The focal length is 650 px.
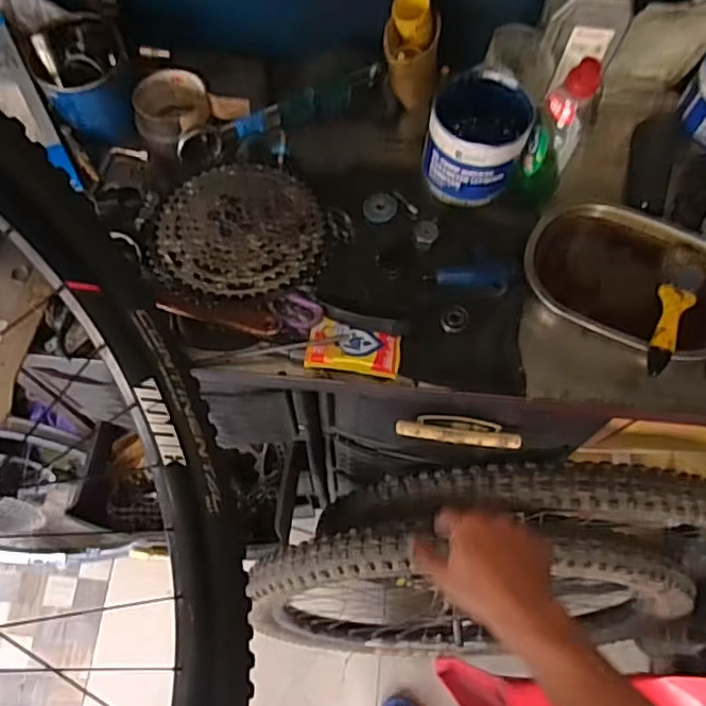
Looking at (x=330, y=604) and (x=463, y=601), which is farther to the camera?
(x=330, y=604)

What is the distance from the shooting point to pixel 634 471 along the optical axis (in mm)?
804

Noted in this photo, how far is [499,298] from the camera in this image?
0.67 meters

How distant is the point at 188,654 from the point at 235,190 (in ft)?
1.49

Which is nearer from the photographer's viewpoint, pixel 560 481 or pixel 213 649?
pixel 213 649

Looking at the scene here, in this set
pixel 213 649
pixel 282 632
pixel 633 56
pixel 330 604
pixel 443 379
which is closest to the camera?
pixel 213 649

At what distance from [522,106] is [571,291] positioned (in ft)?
0.65

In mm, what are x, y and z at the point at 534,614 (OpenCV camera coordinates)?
(144, 209, 505)

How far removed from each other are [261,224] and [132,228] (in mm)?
150

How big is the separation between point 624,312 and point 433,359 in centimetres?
19.8

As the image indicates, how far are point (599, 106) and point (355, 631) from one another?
970mm

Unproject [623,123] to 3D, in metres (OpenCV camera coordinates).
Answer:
(0.316, -0.266, 0.787)

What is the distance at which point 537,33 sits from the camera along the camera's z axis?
712 millimetres

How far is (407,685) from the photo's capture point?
127.4 cm

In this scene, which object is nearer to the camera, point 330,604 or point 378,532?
point 378,532

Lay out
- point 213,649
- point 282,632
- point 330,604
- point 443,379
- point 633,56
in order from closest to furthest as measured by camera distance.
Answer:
1. point 213,649
2. point 443,379
3. point 633,56
4. point 282,632
5. point 330,604

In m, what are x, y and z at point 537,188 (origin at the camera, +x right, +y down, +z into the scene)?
(0.199, -0.175, 0.718)

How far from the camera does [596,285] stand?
68.5 centimetres

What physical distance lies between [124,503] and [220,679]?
1.477 ft

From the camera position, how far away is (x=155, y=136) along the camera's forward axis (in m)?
0.74

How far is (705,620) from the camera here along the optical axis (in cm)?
111.0

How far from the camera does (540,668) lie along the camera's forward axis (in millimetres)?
475

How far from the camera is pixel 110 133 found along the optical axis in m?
0.75
